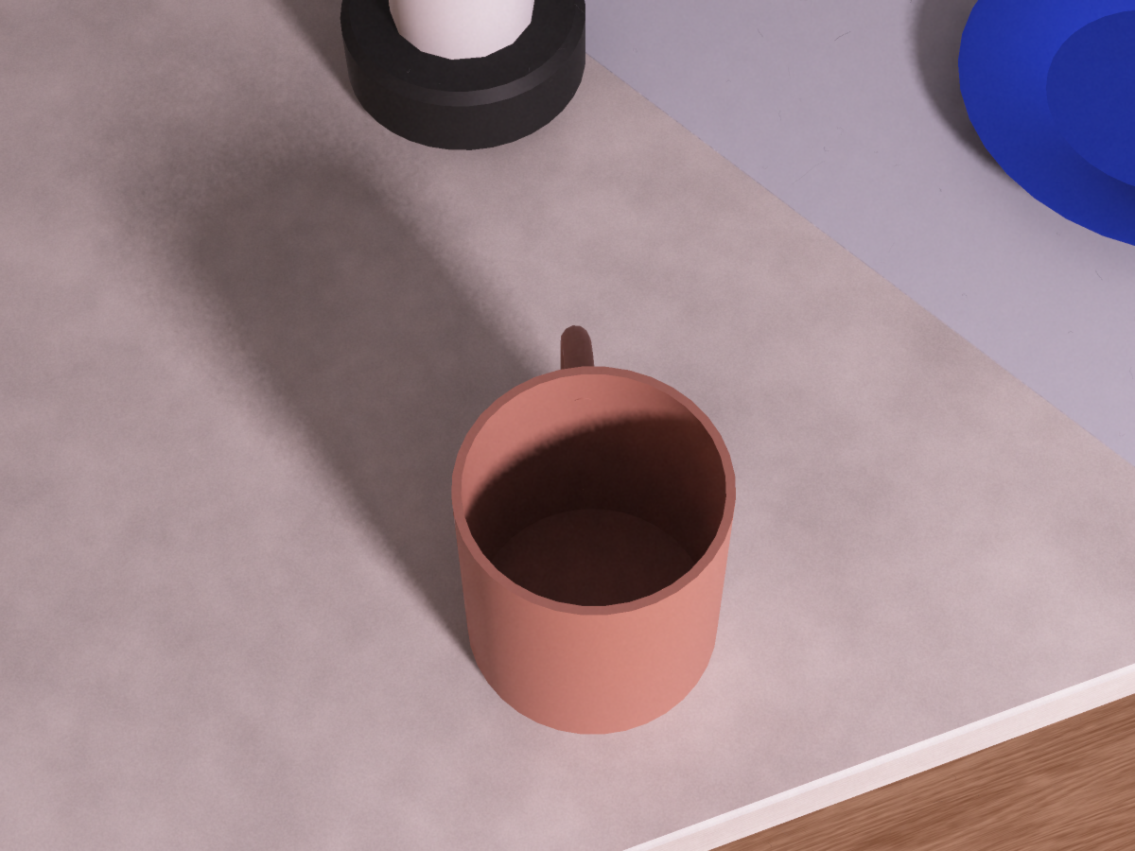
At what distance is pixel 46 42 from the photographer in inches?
31.96

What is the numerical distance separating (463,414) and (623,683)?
0.144 meters

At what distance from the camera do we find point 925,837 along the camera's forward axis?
1.563 meters

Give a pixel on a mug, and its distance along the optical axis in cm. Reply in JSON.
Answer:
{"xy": [592, 532], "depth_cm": 68.5}

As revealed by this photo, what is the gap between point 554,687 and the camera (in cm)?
62.1

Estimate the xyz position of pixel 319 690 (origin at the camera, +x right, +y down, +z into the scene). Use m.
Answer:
(-0.085, 0.091, 0.659)

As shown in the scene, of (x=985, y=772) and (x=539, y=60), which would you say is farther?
(x=985, y=772)

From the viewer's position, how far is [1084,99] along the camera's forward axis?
30.91 inches

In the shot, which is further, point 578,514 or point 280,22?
point 280,22

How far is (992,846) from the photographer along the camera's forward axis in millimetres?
1559

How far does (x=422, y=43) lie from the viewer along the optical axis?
756mm

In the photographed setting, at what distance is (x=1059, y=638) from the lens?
667 millimetres

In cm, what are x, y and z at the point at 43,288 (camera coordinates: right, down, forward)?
(-20.4, -5.3, 74.7)

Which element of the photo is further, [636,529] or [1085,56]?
[1085,56]

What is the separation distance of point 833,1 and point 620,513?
26.7 cm

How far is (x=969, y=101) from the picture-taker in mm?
771

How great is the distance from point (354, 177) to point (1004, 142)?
0.854ft

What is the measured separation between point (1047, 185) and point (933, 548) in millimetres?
163
